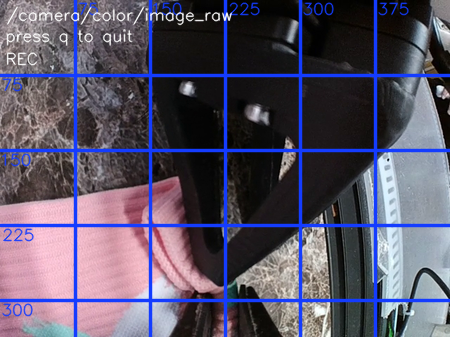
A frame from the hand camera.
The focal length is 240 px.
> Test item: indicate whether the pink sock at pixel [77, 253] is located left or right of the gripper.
Left.
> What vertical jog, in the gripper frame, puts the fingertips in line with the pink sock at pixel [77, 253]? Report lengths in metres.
Up: 0.030 metres.
